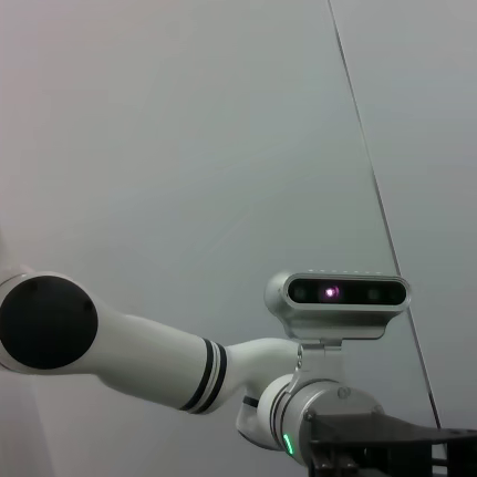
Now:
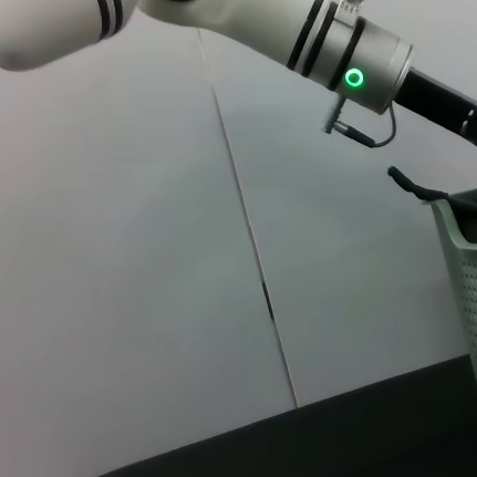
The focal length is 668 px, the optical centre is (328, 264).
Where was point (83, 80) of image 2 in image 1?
[268, 209]
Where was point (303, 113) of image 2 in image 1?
[470, 228]
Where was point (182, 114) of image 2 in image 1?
[354, 235]
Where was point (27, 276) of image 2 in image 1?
hidden
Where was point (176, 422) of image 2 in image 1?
out of view
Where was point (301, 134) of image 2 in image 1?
[468, 249]
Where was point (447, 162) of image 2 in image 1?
out of view
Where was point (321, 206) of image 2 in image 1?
out of view
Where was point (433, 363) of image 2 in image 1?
out of view
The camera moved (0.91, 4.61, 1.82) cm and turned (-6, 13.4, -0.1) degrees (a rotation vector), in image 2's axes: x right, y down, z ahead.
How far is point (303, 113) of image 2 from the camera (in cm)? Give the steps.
Same point in image 1: (470, 228)
Lens distortion: small
Without the rotation = (470, 228) rotated by (6, -13.4, 0.1) degrees = (312, 159)
Parallax in y = 159 − 113 = 46 px
Pixels from centre = 159 − 264 = -105 px
Depth = (focal length × move down − pixels from centre × move ahead) / parallax = (668 × 4.61 − (-105) × 1.82) / 46 = (3079.48 − (-191.1)) / 46 = 3270.58 / 46 = 71.1 cm
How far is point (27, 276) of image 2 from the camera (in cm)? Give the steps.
Same point in image 1: hidden, so can't triangulate
Estimated depth ≈ 64.9 cm
